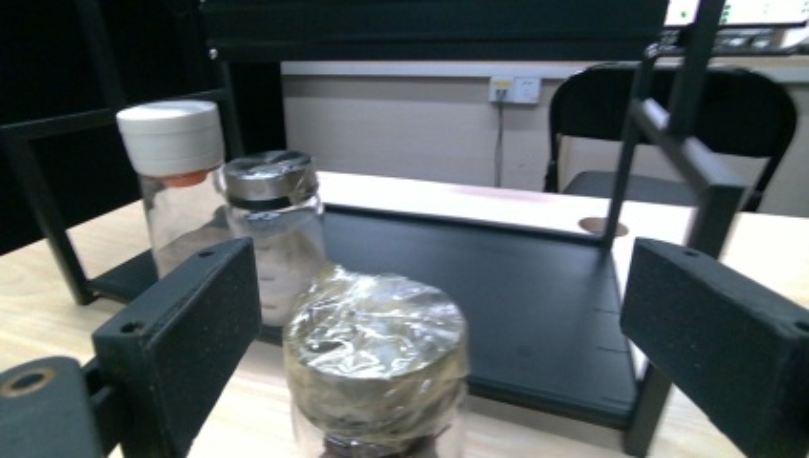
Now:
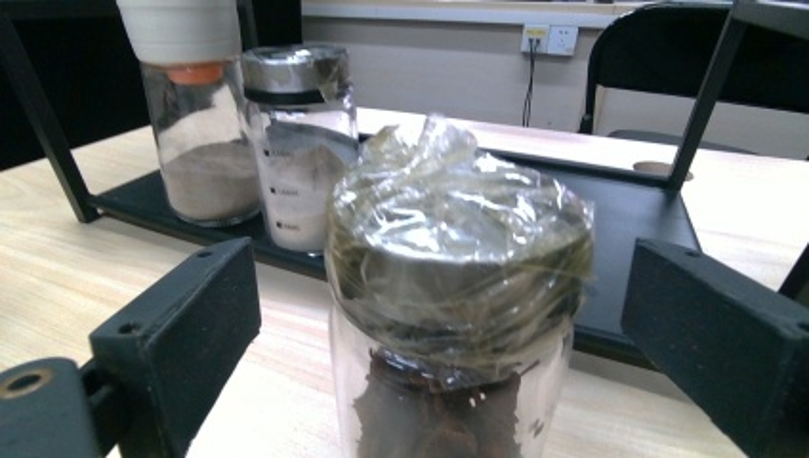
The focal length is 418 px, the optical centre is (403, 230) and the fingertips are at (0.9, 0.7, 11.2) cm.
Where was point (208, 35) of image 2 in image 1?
[196, 150]
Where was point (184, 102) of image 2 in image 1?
[175, 201]
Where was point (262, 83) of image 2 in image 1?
[242, 193]
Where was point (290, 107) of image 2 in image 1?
[266, 211]
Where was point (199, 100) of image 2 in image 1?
[188, 198]
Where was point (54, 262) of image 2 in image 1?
[57, 346]
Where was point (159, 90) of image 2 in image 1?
[154, 195]
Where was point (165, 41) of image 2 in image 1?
[159, 158]
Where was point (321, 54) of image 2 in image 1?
[290, 167]
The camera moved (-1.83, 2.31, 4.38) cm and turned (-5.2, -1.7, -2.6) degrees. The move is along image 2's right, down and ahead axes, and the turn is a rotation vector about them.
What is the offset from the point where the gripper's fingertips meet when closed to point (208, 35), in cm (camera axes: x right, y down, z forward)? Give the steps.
Match in image 1: (196, 150)
Lens distortion: small
Corrected for the turn = (196, 150) rotated by (5.2, 1.7, 2.6) degrees = (211, 102)
Shift in y = 102 - 35 = 67 px
Pixels from centre = 102 - 230 = -128 px
Depth = (focal length * move down - pixels from centre * move ahead) / shift = (418 * 2.31 - (-128) * 4.38) / 67 = (965.58 - (-560.64)) / 67 = 1526.22 / 67 = 22.8 cm
Right of the camera: about -10.7 cm
Down from the camera: about -10.8 cm
Offset = (right, down, depth) - fingertips = (-10.7, -10.8, 22.8) - (0.9, 0.7, 11.2) = (-11.6, -11.5, 11.6) cm
If I closed now, would that point be between the fingertips? no
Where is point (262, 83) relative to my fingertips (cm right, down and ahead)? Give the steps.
Match in image 1: (242, 193)
Lens distortion: small
Corrected for the turn = (242, 193) rotated by (5.2, 1.7, 2.6) degrees = (257, 148)
Shift in y = 148 - 83 = 65 px
Pixels from centre = 148 - 230 = -82 px
Depth = (focal length * move down - pixels from centre * move ahead) / shift = (418 * 2.31 - (-82) * 4.38) / 65 = (965.58 - (-359.16)) / 65 = 1324.74 / 65 = 20.4 cm
Right of the camera = (x - centre x) * depth / focal length = (262 - 403) * 20.4 / 418 = -6.9 cm
Down from the camera = (y - centre y) * depth / focal length = (83 - 230) * 20.4 / 418 = -7.2 cm
Offset = (right, down, depth) - fingertips = (-6.9, -7.2, 20.4) - (0.9, 0.7, 11.2) = (-7.8, -7.9, 9.2) cm
If I closed now, would that point be between the fingertips? no
